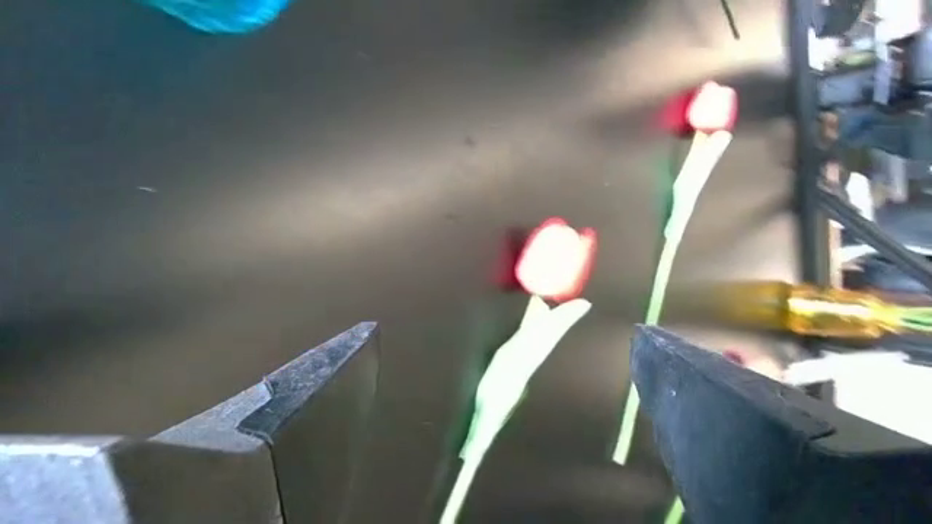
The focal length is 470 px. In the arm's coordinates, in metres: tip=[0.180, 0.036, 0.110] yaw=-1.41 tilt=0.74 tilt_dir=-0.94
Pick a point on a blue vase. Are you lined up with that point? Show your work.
Blue vase: pixel (224, 21)
Spot straight below the gripper: (315, 302)
Error right in the picture ~ -0.036 m
Error up in the picture ~ 0.107 m
Picture right, in the arm's axes = (cos(yaw), sin(yaw)) = (cos(-1.41), sin(-1.41)) = (0.160, -0.987)
Picture up, in the arm's axes = (-sin(yaw), cos(yaw)) = (0.987, 0.160)
Move = error right * picture right + error up * picture up = -0.036 * (0.160, -0.987) + 0.107 * (0.987, 0.160) = (0.100, 0.053) m
Target = tip + move = (0.180, 0.036) + (0.100, 0.053) = (0.280, 0.089) m
Distance to move = sqrt(0.100**2 + 0.053**2) = 0.113 m
Lined up (within 0.02 m)? 0.113 >= 0.02, so no
